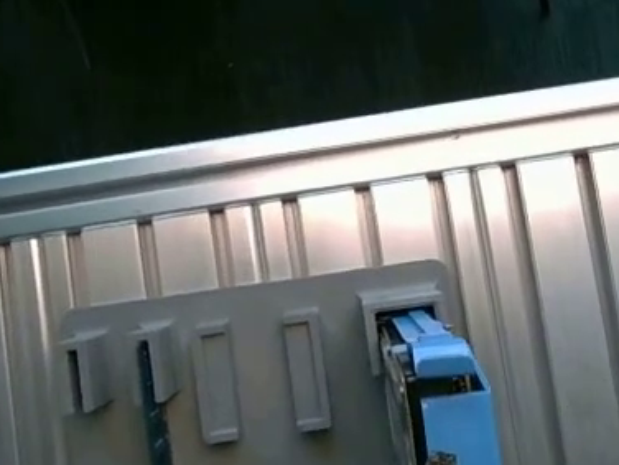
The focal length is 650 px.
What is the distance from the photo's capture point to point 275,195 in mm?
350

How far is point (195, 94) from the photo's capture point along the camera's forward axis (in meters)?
1.137

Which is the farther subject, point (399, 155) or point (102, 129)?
point (102, 129)

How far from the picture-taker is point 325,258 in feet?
1.140

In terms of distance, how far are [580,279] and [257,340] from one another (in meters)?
0.172

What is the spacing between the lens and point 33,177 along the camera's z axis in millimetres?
356

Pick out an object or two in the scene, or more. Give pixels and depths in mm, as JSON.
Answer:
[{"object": "disk", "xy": [450, 404], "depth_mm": 189}]

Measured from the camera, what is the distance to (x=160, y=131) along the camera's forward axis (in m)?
1.138

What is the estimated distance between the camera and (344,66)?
111.2 centimetres

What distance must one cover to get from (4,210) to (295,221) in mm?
158

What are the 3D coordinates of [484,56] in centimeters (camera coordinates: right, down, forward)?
(30.1, -30.1, 108.8)

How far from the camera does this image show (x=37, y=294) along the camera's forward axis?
35.6cm

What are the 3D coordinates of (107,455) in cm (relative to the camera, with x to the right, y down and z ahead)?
(-10.3, 11.4, 34.8)

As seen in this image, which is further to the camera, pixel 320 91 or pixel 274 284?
pixel 320 91

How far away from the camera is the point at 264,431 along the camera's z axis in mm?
341

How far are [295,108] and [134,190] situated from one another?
30.98 inches

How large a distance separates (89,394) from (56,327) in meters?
0.049
